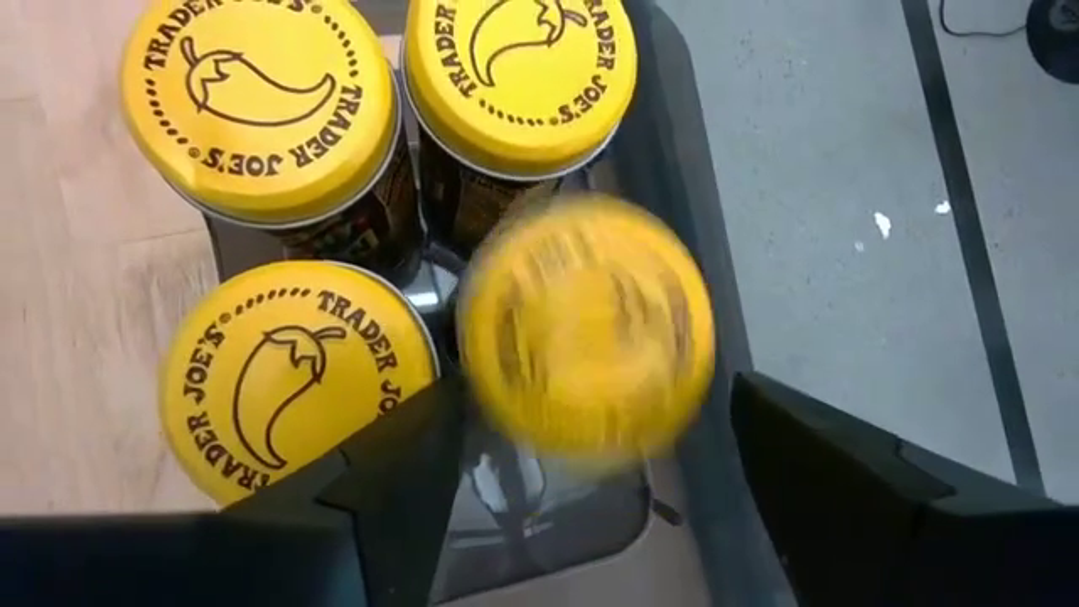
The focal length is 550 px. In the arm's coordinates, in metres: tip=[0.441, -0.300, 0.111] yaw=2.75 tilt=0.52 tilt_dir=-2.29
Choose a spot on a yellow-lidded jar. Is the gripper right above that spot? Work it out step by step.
Yellow-lidded jar: pixel (585, 331)
Going straight down, the gripper lands at: (595, 398)
Gap right in the image ≈ -0.005 m
Gap up in the image ≈ 0.013 m
Image right, in the arm's axes = (cos(yaw), sin(yaw)) = (cos(2.75), sin(2.75)) = (-0.924, 0.382)
Image up, in the arm's axes = (-sin(yaw), cos(yaw)) = (-0.382, -0.924)
Move = gap right × image right + gap up × image up = -0.005 × (-0.924, 0.382) + 0.013 × (-0.382, -0.924) = (0.000, -0.014) m
New position = tip + move = (0.441, -0.300) + (0.000, -0.014) = (0.441, -0.314) m
Length of the move = √(0.000² + (-0.014)²) = 0.014 m
Lined up (within 0.02 m)? 0.014 < 0.02, so yes
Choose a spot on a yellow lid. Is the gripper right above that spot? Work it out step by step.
Yellow lid: pixel (300, 354)
Going straight down, the gripper lands at: (595, 398)
Gap right in the image ≈ -0.054 m
Gap up in the image ≈ 0.008 m
Image right, in the arm's axes = (cos(yaw), sin(yaw)) = (cos(2.75), sin(2.75)) = (-0.924, 0.382)
Image up, in the arm's axes = (-sin(yaw), cos(yaw)) = (-0.382, -0.924)
Move = gap right × image right + gap up × image up = -0.054 × (-0.924, 0.382) + 0.008 × (-0.382, -0.924) = (0.047, -0.028) m
New position = tip + move = (0.441, -0.300) + (0.047, -0.028) = (0.488, -0.328) m
Length of the move = √(0.047² + (-0.028)²) = 0.055 m
Lined up (within 0.02 m)? 0.055 ≥ 0.02, so no
